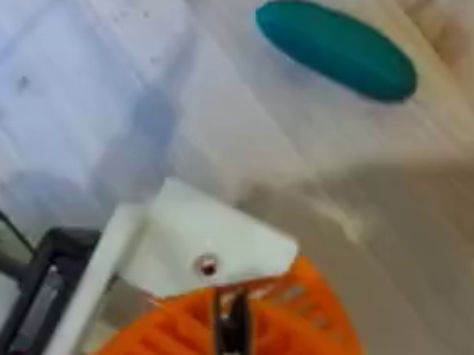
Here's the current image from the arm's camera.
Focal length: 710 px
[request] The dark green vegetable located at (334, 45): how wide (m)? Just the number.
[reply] 0.034
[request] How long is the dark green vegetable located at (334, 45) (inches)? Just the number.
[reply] 3.7
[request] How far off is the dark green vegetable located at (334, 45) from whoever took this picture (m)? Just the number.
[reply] 0.366
